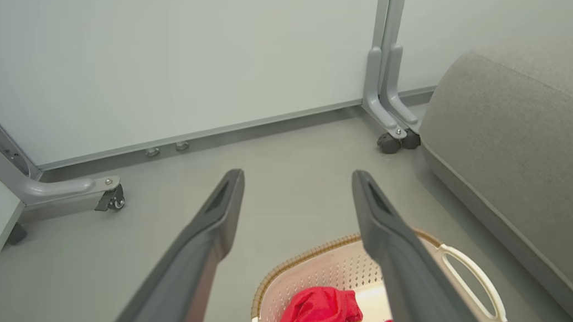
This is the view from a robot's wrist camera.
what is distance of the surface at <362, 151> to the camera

83 centimetres.

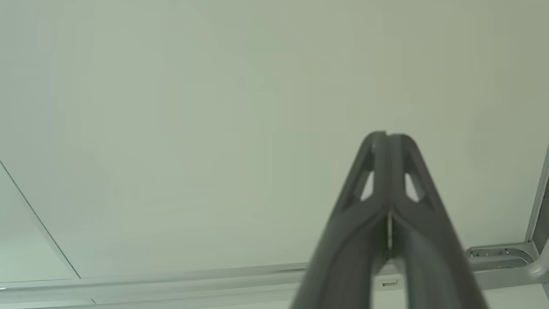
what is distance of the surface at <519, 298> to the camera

95 centimetres.

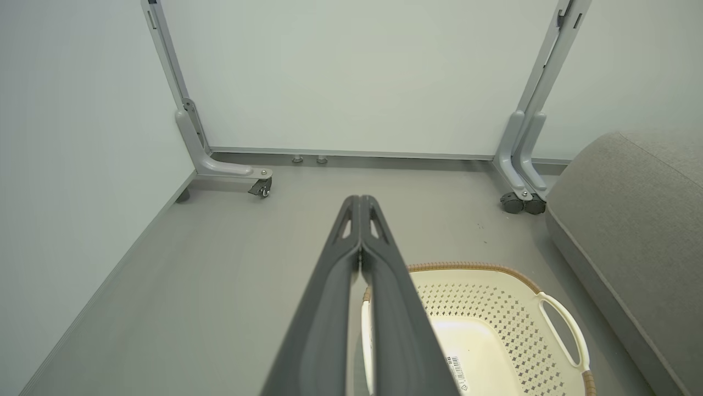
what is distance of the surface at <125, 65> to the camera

51 centimetres.

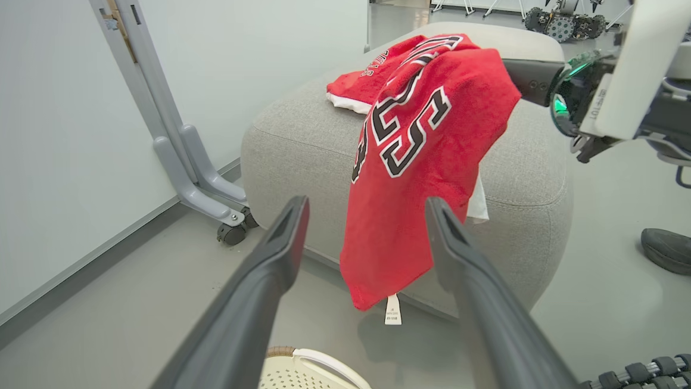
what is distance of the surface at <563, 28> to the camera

241 centimetres.

